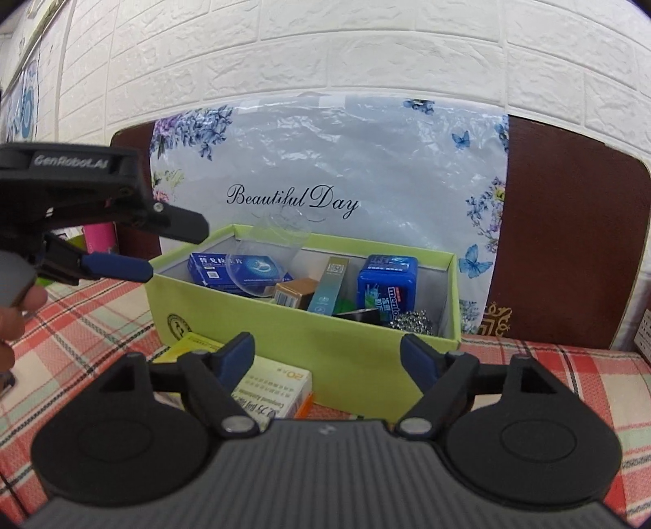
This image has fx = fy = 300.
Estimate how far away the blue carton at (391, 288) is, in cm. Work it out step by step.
Physical size ≈ 6.6 cm
Edges: (357, 286), (415, 290)
Size in pixels = √((415 - 357)² + (290 - 286)²) = 58 px
Distance from the camera = focal length × physical size / size in pixels = 300 × 6.6 / 58 = 34.1 cm
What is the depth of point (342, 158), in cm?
39.4
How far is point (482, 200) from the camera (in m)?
0.348
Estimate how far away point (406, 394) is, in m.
0.230
